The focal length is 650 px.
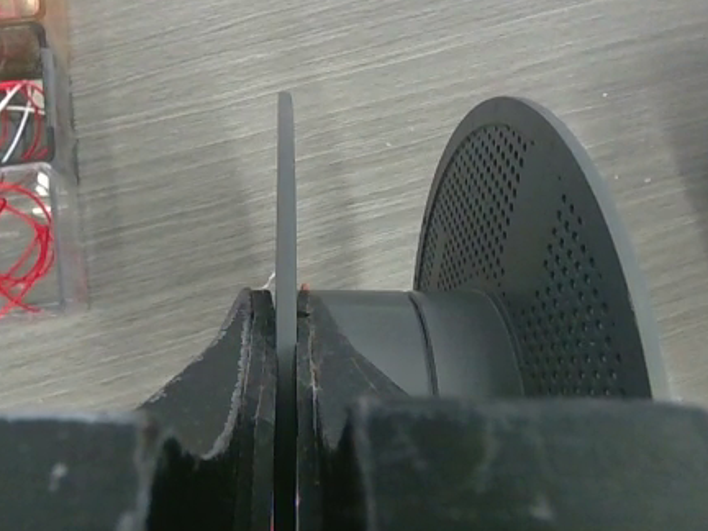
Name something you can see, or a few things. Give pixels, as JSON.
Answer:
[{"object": "clear box", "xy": [51, 184]}]

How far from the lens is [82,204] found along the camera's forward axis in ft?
1.264

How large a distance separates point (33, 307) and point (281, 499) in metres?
0.327

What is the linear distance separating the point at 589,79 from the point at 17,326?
40.3cm

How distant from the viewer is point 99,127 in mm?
392

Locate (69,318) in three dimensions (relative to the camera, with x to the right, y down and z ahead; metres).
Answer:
(-0.171, 0.032, 0.375)

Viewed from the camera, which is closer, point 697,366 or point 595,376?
point 595,376

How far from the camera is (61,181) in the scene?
1.096ft

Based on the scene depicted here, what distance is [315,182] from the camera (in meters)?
0.407

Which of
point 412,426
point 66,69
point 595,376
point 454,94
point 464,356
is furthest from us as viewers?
point 454,94

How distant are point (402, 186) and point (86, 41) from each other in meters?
0.226

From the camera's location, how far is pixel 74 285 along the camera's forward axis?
14.80 inches

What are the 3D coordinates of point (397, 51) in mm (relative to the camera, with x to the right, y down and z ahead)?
(29, -143, 426)

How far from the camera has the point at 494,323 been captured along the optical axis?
0.180 m

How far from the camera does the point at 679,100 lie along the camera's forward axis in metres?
0.451

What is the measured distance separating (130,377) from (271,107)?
190 mm

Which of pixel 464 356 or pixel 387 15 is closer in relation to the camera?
pixel 464 356

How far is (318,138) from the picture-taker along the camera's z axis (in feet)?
1.348
